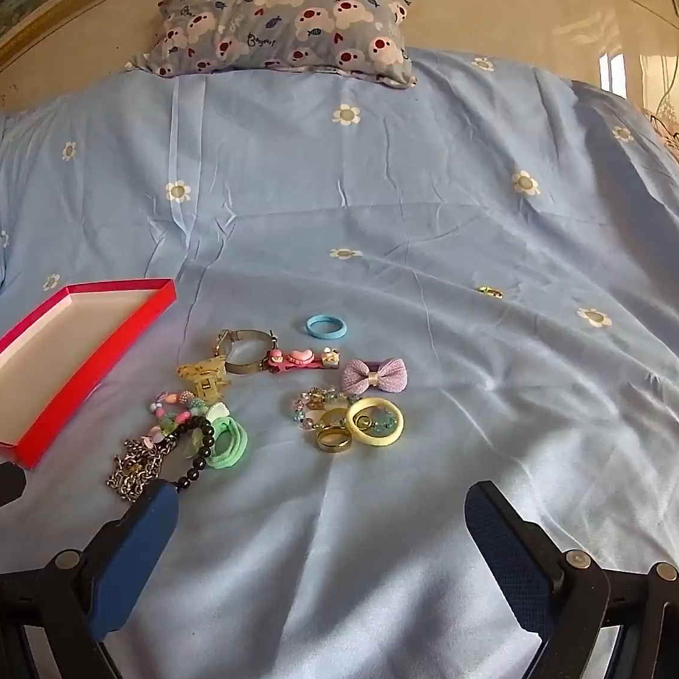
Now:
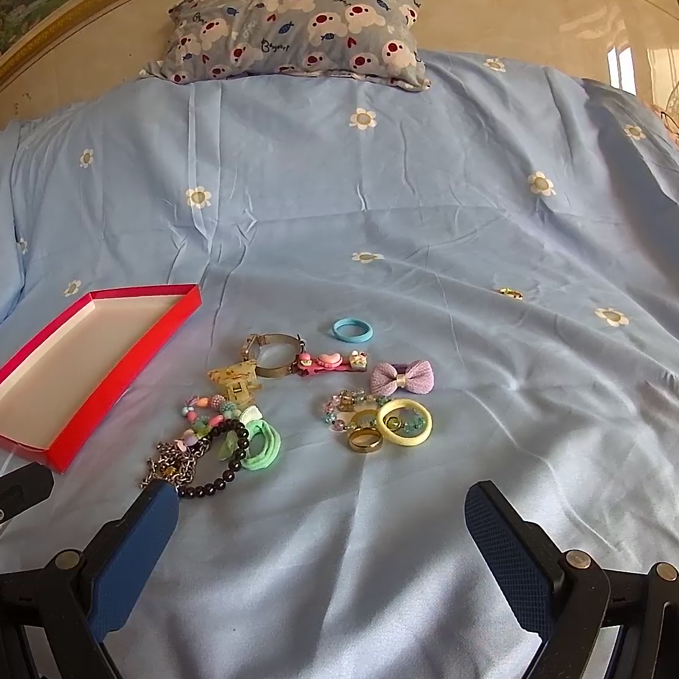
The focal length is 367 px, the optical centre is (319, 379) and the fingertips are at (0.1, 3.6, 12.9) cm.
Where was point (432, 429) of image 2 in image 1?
[404, 428]
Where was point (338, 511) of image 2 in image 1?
[302, 513]
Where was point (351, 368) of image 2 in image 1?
[323, 365]
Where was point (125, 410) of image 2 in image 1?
[95, 407]
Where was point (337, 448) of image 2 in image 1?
[305, 448]
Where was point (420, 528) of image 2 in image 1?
[388, 533]
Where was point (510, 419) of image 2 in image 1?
[486, 419]
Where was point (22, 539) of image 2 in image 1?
out of view
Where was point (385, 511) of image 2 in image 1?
[351, 514]
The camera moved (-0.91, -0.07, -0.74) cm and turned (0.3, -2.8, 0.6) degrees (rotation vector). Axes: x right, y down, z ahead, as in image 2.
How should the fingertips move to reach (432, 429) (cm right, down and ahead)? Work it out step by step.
Same point in image 1: (404, 428)
Lens distortion: small
Corrected for the turn = (404, 428) rotated by (-0.3, 2.8, -0.6) degrees = (424, 430)
Shift in x = 424 - 432 = -8 px, too small to triangulate
Depth by eye ≈ 23.8 cm
Right of the camera ≈ 7.6 cm
Down from the camera ≈ 3.4 cm
Offset = (right, down, depth) - fingertips = (7.6, 3.4, 23.8) - (0.1, 3.6, 12.9) = (7.5, -0.2, 10.9) cm
Is that point where the fingertips would close? no
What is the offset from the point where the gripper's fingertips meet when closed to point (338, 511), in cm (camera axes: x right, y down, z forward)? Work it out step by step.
Same point in image 1: (302, 513)
Lens distortion: small
Corrected for the turn = (302, 513) rotated by (-0.3, 2.8, -0.6) degrees = (321, 515)
Shift in x = 321 - 338 = -17 px
Pixels from centre = 321 - 319 = 2 px
Depth = (focal length * move right - pixels from centre * move ahead) / shift = (367 * (-0.91) - 2 * (-0.74)) / (-17) = (-333.97 - (-1.48)) / (-17) = -332.49 / (-17) = 19.6 cm
Right of the camera ≈ 1.0 cm
Down from the camera ≈ 7.4 cm
Offset = (right, down, depth) - fingertips = (1.0, 7.4, 19.6) - (0.1, 3.6, 12.9) = (0.9, 3.8, 6.7) cm
Is that point where the fingertips would close? no
